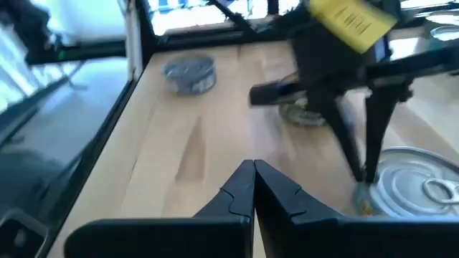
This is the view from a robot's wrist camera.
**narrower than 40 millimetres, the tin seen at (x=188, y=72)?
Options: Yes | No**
No

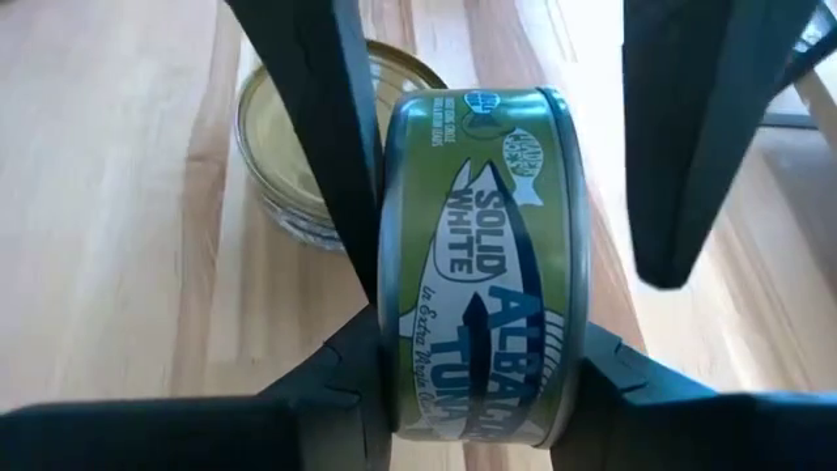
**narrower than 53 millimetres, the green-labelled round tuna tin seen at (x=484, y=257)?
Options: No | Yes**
Yes

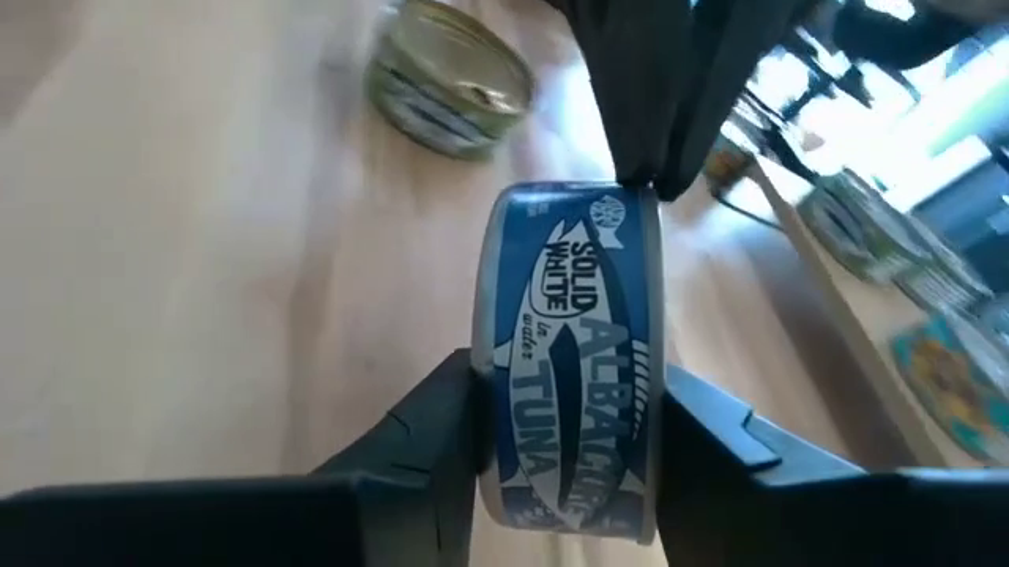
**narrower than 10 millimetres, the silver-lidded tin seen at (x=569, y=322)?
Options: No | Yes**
No

